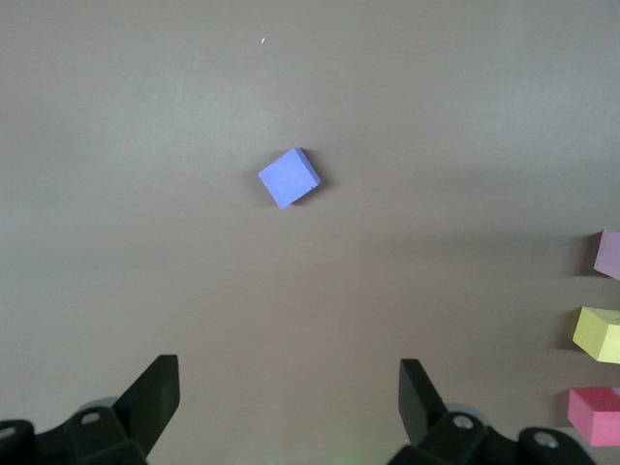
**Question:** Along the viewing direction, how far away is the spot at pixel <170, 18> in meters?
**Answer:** 0.525

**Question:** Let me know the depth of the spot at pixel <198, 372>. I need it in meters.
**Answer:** 0.655

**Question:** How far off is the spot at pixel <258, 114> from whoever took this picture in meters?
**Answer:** 0.546

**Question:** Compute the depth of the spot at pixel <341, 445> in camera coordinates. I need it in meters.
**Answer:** 0.666

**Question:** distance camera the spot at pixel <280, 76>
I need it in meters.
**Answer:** 0.532

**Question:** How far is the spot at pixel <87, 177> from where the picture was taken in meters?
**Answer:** 0.588

